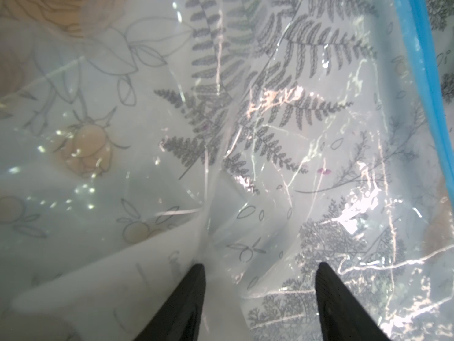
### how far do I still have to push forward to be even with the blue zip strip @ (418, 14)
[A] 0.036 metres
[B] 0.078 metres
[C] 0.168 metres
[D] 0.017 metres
[B]

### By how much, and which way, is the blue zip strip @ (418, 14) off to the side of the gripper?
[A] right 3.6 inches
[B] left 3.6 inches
[A]

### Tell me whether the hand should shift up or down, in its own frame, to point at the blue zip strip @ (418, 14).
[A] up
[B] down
[A]

